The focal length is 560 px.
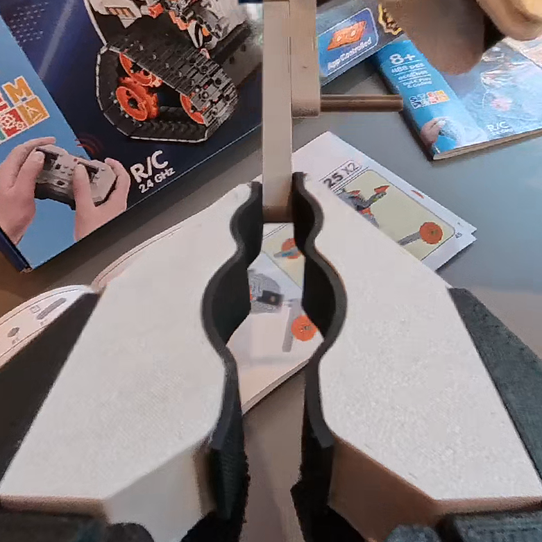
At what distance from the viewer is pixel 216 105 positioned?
13.20 inches

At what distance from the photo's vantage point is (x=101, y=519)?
0.215 feet

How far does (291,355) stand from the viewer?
0.895 feet

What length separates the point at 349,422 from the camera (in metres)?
0.07

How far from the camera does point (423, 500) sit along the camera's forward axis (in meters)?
0.07

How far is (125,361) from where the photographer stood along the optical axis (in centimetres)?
8.4

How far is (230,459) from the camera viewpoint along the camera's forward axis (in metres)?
0.08

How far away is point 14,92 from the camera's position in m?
0.28

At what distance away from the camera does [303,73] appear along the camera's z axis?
14.8 centimetres
